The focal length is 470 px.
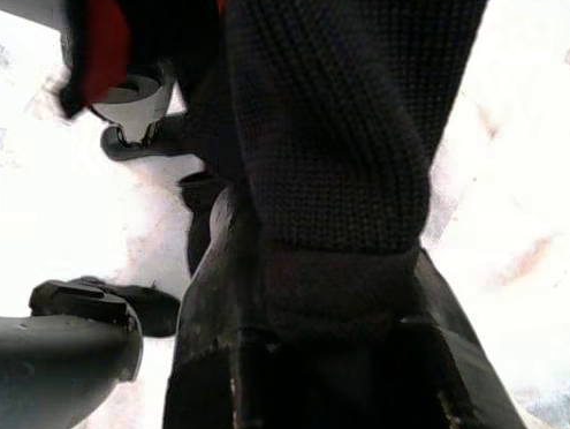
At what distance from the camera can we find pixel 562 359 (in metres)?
0.76

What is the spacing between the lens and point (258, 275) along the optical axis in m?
0.06

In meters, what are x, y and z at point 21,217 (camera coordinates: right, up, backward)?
(-0.407, -0.005, -0.685)

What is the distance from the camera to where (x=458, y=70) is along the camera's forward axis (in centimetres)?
5.8

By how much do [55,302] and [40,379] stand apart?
112 mm

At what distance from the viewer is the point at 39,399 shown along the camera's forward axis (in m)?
0.25

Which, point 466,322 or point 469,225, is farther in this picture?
point 469,225

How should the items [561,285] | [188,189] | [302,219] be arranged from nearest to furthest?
1. [302,219]
2. [188,189]
3. [561,285]

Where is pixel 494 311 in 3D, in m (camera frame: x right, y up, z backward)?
(0.332, -0.154, -0.763)

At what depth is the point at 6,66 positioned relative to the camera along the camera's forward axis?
2.217ft

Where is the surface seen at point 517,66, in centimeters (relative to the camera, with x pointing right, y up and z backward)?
(40.8, 26.1, -82.0)

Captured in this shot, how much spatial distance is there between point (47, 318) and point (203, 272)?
0.922 ft

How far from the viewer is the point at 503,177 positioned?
791 mm

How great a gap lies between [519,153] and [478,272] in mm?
216

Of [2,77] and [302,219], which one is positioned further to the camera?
[2,77]

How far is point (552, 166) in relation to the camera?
795mm

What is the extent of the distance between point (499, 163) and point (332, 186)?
2.703ft

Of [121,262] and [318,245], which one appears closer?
[318,245]

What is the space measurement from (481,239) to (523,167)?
144 millimetres

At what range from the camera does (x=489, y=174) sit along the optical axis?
791 millimetres

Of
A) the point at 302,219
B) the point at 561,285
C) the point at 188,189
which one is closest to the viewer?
the point at 302,219

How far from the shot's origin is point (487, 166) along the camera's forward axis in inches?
31.23

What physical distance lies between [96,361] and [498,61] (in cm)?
80.6
